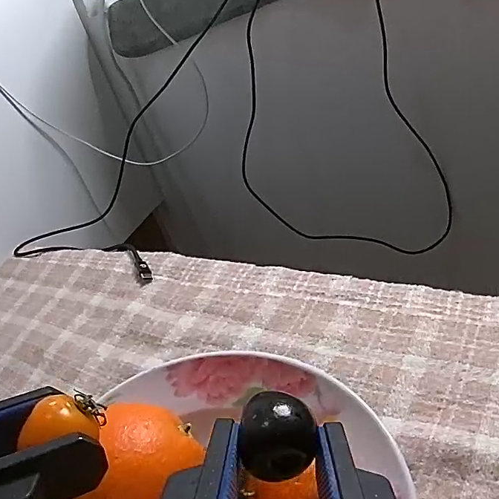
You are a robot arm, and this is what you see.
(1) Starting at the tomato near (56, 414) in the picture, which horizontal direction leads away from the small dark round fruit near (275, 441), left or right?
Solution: left
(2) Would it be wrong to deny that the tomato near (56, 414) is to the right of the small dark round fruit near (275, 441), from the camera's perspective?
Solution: no
